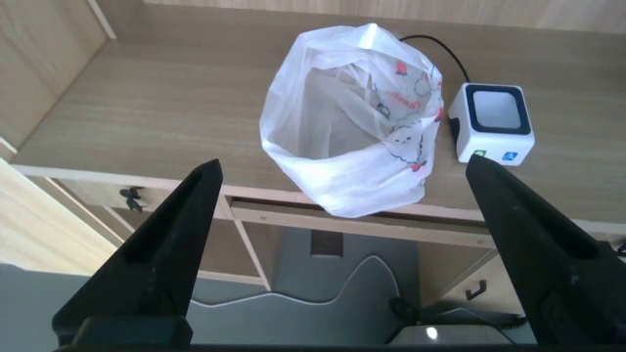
which is nearer, the spot at pixel (485, 284) or the spot at pixel (408, 144)
spot at pixel (408, 144)
Please identify which of the spot at pixel (401, 130) and the spot at pixel (93, 311) is nearest the camera.
spot at pixel (93, 311)
Tell me how far into the scene the spot at pixel (182, 71) sits, measured from the camera. Measure in cm. Digits only.
60.8
